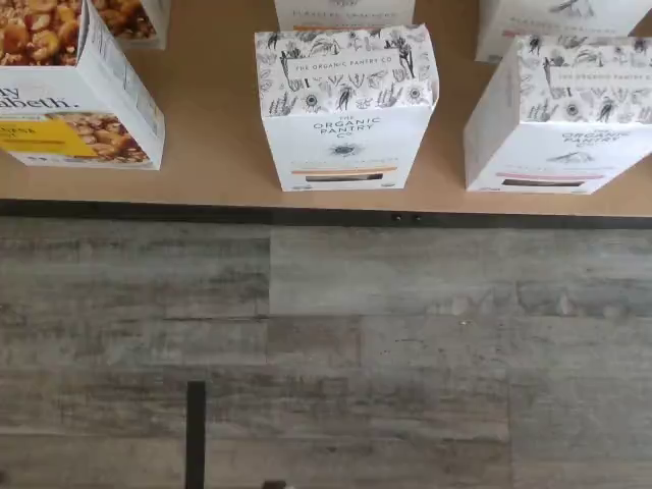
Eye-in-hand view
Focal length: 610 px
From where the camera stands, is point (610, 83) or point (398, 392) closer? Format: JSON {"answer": "point (610, 83)"}
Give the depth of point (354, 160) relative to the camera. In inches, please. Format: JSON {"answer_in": 20.1}
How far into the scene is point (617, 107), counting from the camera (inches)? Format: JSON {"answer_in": 16.6}
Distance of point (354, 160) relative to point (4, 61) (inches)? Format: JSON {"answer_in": 10.3}
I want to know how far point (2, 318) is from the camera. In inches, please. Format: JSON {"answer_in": 25.5}
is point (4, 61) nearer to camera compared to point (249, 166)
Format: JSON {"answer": true}
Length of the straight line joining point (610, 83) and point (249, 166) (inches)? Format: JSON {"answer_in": 12.9}
